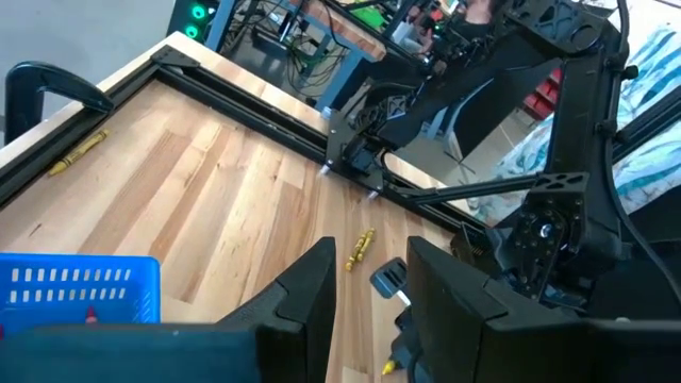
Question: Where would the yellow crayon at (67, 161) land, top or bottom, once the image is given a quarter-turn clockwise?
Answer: top

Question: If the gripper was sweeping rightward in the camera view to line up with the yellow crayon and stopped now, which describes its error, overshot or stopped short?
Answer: overshot

